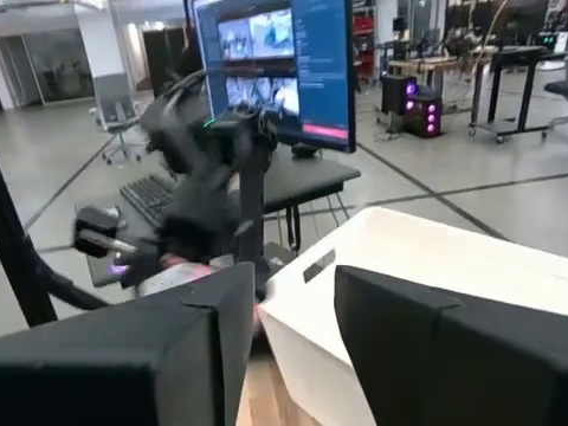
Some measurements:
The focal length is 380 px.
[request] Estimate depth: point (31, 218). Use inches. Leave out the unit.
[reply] 135.2
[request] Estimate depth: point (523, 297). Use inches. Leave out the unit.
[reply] 22.0
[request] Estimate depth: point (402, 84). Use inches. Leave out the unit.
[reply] 196.5
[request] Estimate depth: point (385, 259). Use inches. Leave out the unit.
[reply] 27.7
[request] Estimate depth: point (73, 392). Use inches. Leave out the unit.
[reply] 1.4
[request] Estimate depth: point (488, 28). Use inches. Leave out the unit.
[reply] 175.2
